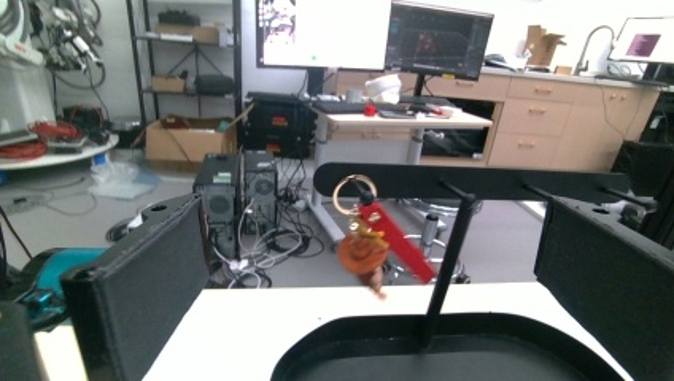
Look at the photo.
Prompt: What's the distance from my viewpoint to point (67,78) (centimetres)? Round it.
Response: 257

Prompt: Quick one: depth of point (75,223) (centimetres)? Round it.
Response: 168

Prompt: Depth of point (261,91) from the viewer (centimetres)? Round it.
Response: 289

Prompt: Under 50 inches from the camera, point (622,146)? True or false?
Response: false

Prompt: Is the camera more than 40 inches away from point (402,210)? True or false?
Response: true

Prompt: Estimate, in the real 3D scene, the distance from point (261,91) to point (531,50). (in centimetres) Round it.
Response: 228

